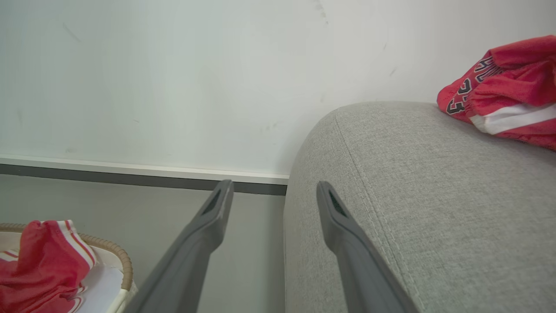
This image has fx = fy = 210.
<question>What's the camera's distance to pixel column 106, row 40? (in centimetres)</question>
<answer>Somewhere near 35.8 centimetres.</answer>
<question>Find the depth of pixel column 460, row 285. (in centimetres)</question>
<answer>Depth: 10.3 centimetres.</answer>
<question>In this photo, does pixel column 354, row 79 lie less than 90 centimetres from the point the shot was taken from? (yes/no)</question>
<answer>Yes</answer>
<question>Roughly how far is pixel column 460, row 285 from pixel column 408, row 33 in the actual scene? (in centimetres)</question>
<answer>It comes to 40.9 centimetres.</answer>
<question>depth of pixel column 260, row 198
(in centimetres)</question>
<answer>The depth is 58.7 centimetres.</answer>
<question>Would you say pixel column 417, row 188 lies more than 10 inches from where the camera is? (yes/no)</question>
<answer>No</answer>
